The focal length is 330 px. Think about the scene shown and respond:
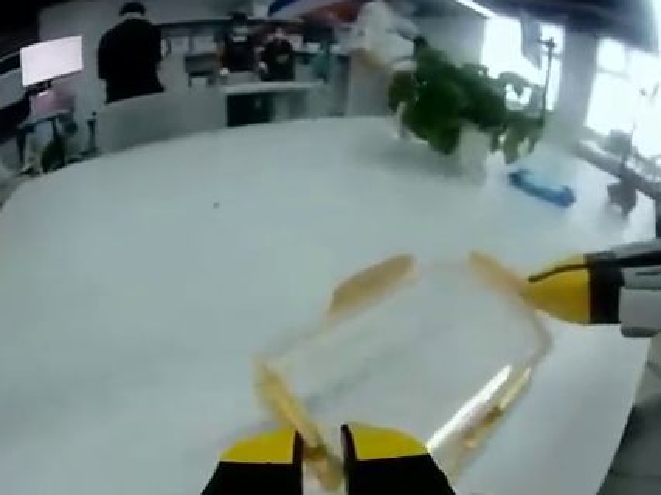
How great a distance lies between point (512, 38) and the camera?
3574mm

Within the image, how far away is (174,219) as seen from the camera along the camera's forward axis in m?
0.469

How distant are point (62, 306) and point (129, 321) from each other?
0.361ft

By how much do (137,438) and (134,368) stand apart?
7.1cm

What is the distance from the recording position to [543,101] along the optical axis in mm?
1680

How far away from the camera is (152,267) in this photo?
1.185 ft

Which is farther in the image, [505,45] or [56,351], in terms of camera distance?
[505,45]

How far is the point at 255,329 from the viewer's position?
0.289m

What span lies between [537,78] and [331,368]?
2.295 meters

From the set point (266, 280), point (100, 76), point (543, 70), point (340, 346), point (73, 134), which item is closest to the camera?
point (340, 346)

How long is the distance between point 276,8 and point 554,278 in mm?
4802

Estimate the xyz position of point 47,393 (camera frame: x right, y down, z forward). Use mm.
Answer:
(-254, 124, 191)

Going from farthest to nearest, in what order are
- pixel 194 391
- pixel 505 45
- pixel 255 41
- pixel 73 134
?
pixel 505 45
pixel 255 41
pixel 73 134
pixel 194 391

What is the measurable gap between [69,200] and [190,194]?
318mm

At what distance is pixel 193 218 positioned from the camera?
0.473 m

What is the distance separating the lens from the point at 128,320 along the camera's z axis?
11.13 inches

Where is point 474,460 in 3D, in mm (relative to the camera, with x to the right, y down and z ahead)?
(106, 150, 185)

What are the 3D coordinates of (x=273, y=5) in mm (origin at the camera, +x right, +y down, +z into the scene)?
(-722, -3300, 3543)

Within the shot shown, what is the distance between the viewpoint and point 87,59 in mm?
2416

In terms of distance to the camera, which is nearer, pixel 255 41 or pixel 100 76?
pixel 100 76

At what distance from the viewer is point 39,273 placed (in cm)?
33.2

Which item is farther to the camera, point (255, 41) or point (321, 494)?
point (255, 41)

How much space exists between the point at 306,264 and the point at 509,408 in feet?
0.873
